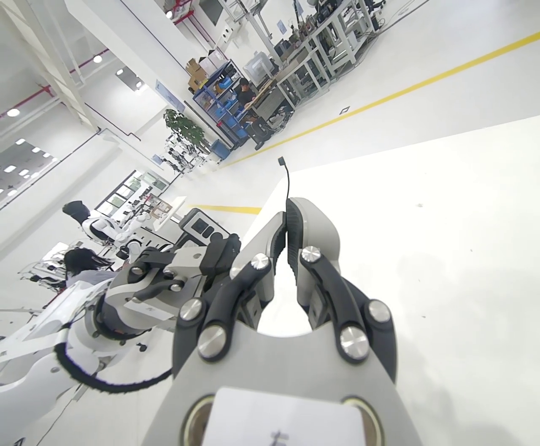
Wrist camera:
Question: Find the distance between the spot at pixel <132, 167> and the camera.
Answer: approximately 579 cm

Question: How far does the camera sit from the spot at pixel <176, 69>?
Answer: approximately 391 cm

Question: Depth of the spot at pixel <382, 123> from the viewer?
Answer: approximately 177 cm

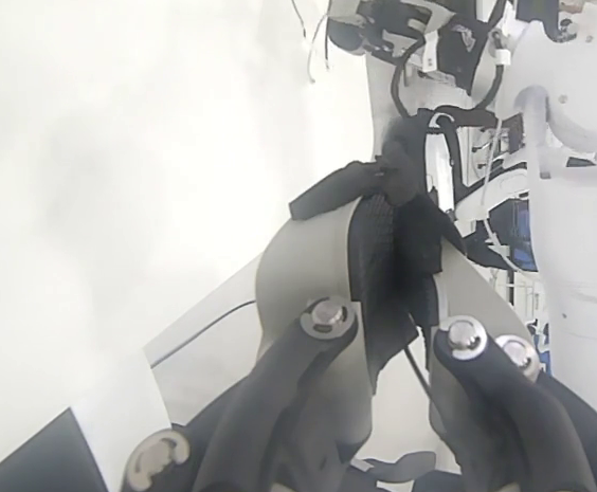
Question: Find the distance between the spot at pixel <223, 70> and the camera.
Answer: approximately 39 cm

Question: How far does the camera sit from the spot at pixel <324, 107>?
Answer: approximately 53 cm

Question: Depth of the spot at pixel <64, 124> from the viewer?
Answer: approximately 28 cm

